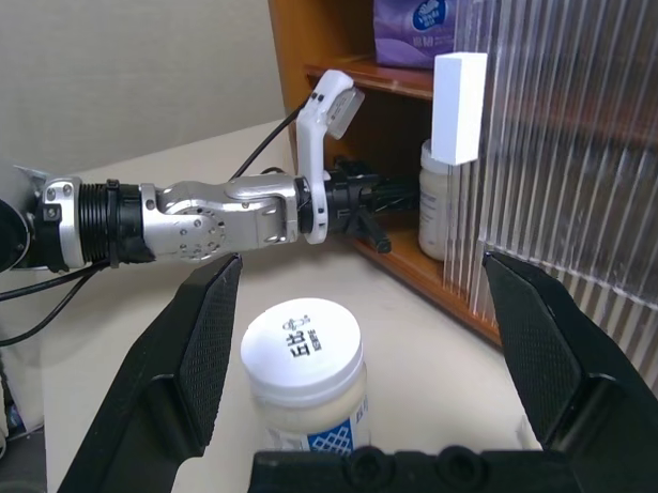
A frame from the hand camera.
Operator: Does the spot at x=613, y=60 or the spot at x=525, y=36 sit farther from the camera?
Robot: spot at x=525, y=36
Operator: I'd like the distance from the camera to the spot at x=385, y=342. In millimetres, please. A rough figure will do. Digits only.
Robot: 300
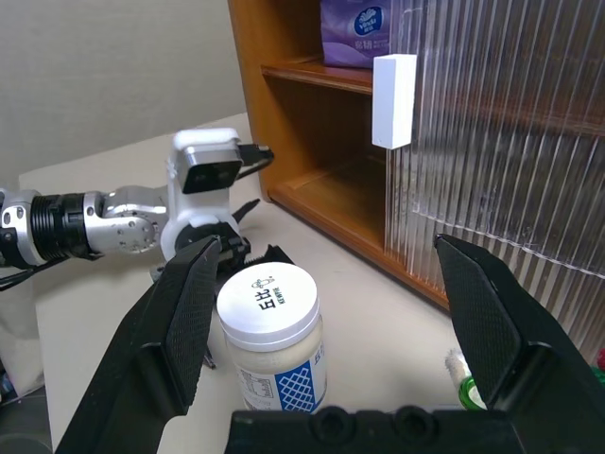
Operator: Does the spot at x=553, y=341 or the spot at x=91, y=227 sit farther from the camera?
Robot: spot at x=91, y=227
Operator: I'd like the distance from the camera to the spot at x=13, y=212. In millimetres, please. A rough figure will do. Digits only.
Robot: 288
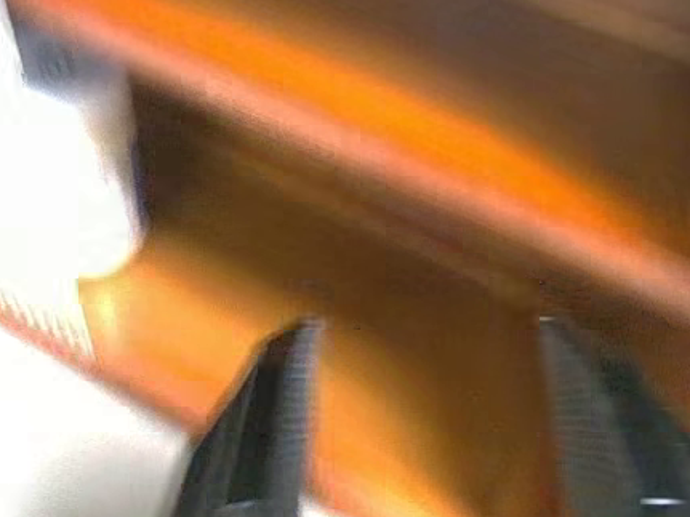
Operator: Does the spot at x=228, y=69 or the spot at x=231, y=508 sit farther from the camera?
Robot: spot at x=228, y=69
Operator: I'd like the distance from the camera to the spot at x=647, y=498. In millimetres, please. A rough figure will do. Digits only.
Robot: 70
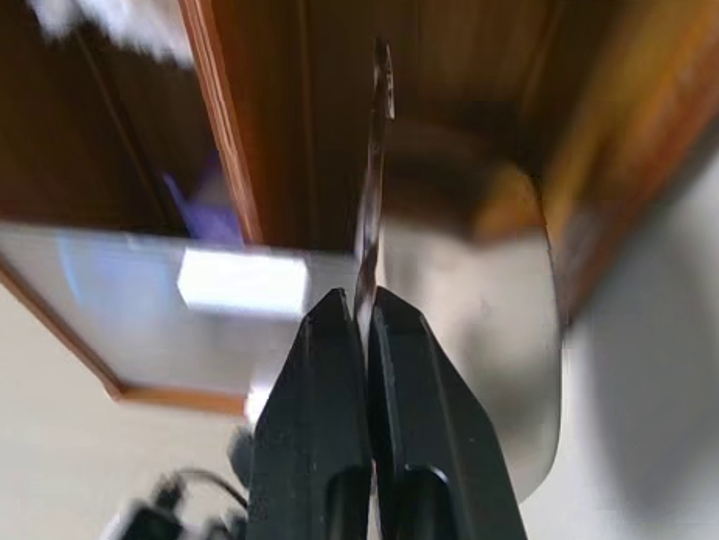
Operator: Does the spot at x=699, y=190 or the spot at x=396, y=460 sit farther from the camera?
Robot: spot at x=699, y=190
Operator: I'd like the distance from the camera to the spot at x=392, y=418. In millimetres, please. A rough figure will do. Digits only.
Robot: 76
